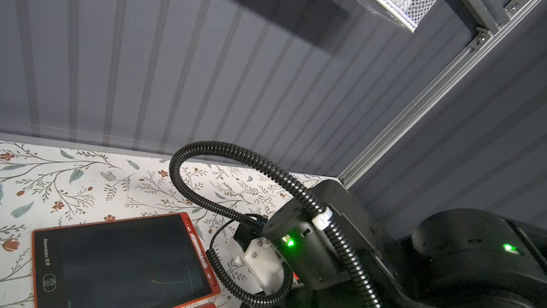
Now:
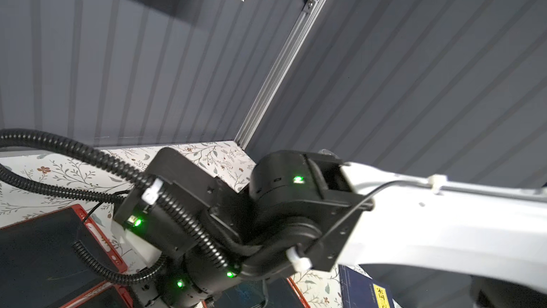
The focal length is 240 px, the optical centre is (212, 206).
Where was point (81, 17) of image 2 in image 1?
[231, 40]
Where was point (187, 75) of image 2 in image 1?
[310, 104]
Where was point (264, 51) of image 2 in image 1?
[403, 88]
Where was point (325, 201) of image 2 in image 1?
moved
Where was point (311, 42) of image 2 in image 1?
[471, 82]
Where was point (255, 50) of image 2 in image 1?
[393, 86]
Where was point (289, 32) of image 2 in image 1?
[441, 69]
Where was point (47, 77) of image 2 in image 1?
[187, 91]
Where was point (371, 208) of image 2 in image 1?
out of view
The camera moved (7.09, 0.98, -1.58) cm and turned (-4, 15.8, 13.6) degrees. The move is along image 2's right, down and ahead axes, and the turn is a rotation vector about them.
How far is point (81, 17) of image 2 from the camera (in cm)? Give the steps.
In image 1: (231, 40)
Lens distortion: small, but non-square pixels can throw off triangulation
Depth by eye ≈ 38.6 cm
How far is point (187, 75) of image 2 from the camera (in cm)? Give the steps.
In image 1: (310, 104)
Lens distortion: small, but non-square pixels can throw off triangulation
Depth by eye ≈ 58.9 cm
